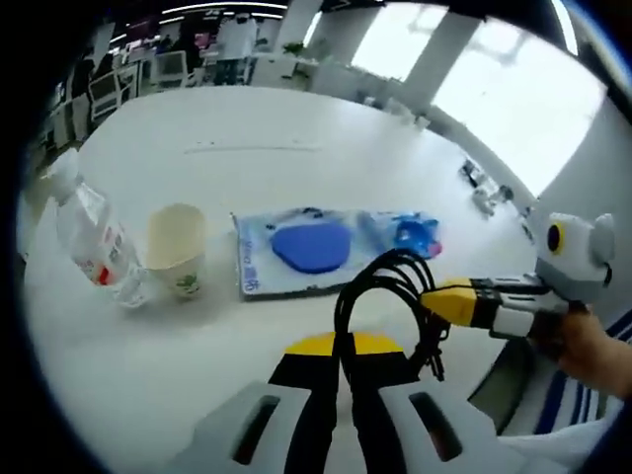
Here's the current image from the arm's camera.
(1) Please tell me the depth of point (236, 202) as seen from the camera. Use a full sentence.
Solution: Point (236, 202) appears at a camera distance of 282 mm.
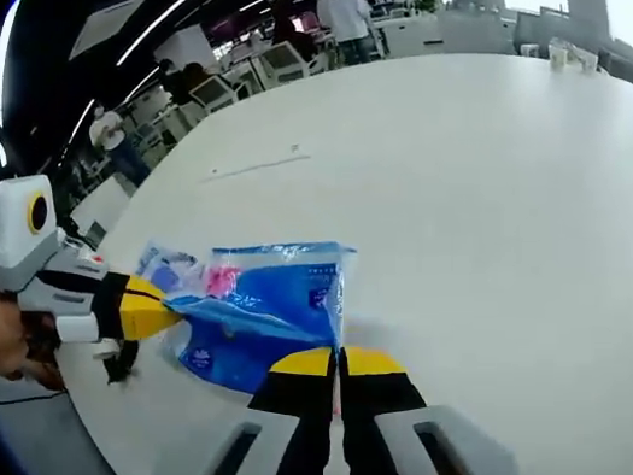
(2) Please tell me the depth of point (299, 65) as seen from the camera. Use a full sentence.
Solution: Point (299, 65) appears at a camera distance of 2107 mm.
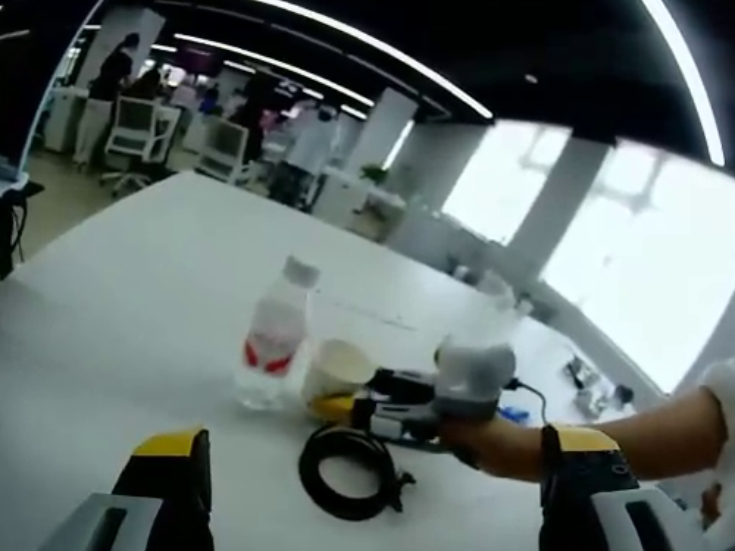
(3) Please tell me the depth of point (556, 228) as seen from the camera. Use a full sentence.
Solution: Point (556, 228) appears at a camera distance of 2820 mm.
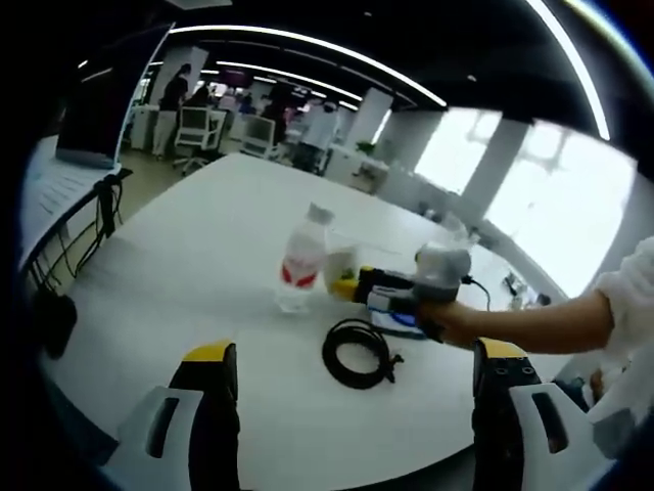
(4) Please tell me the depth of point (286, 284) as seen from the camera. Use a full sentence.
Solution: Point (286, 284) appears at a camera distance of 293 mm.
